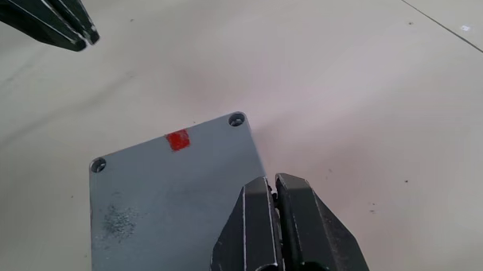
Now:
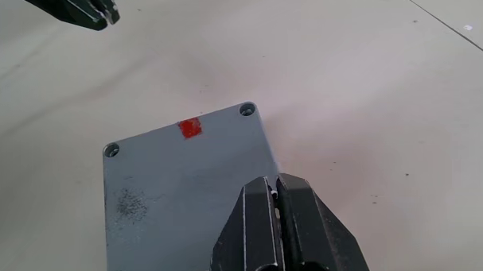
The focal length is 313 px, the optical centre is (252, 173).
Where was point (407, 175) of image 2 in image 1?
[405, 183]
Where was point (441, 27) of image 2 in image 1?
[437, 28]
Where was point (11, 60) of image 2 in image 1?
[3, 75]
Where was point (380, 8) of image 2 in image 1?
[374, 11]
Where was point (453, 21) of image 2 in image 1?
[449, 21]
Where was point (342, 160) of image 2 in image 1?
[337, 169]
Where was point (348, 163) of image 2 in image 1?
[343, 172]
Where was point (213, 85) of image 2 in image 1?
[204, 95]
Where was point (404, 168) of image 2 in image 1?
[402, 175]
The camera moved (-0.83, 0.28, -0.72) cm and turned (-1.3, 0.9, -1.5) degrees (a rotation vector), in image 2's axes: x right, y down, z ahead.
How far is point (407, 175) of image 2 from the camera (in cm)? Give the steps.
In image 1: (405, 183)
Lens distortion: small
Corrected for the turn = (405, 183) rotated by (1.3, -0.9, 1.5) degrees = (399, 180)
Shift in x = 399 - 407 = -8 px, too small to triangulate
Depth by eye ~ 18.1 cm
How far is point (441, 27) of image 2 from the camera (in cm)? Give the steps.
In image 1: (437, 28)
Lens distortion: small
Corrected for the turn = (437, 28) rotated by (1.3, -0.9, 1.5) degrees = (436, 26)
Shift in x = 436 - 441 = -5 px, too small to triangulate
Depth by eye ~ 23.1 cm
